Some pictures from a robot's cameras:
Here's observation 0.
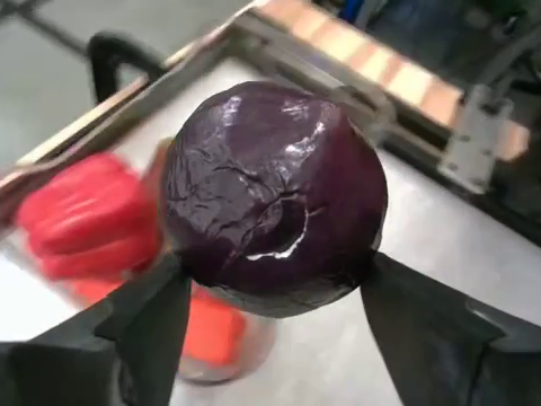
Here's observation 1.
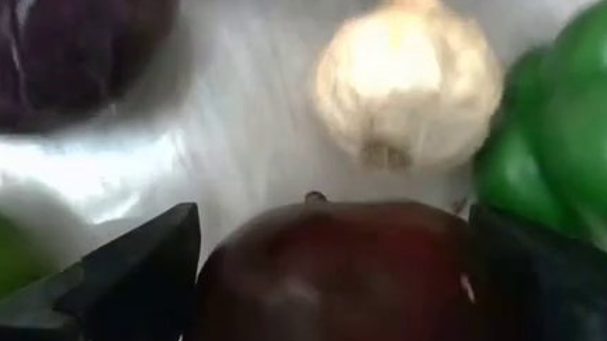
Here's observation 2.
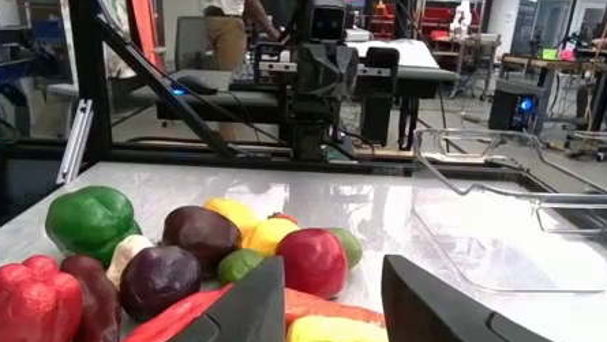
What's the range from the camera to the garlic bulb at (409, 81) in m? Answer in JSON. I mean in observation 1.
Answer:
{"result_m": 0.092}
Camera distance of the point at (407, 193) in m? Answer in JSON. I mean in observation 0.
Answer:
{"result_m": 0.394}
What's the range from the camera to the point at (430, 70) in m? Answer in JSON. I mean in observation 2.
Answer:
{"result_m": 1.052}
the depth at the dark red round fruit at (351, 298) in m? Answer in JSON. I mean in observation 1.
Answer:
{"result_m": 0.076}
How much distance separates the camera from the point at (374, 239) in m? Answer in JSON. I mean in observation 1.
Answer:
{"result_m": 0.083}
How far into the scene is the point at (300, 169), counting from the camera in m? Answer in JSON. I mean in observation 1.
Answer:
{"result_m": 0.130}
